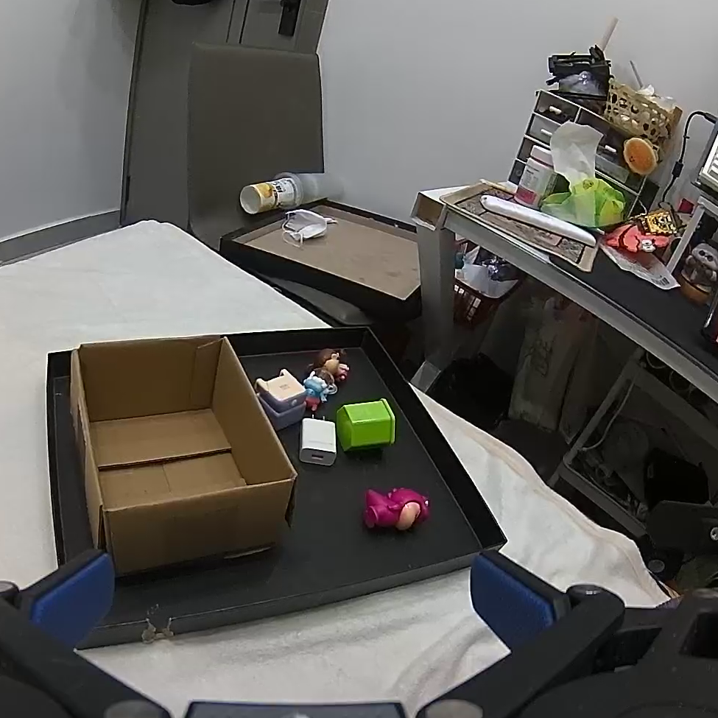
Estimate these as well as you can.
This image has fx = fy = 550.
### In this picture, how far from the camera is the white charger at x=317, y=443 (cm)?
approximately 57.5 cm

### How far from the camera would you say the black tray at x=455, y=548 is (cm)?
approximately 53.4 cm

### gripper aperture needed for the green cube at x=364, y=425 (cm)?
approximately 6.5 cm

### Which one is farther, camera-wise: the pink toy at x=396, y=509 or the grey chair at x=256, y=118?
the grey chair

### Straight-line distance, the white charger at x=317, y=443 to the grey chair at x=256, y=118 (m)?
approximately 0.836 m

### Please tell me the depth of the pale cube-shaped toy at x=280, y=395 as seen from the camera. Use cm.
approximately 57.9 cm

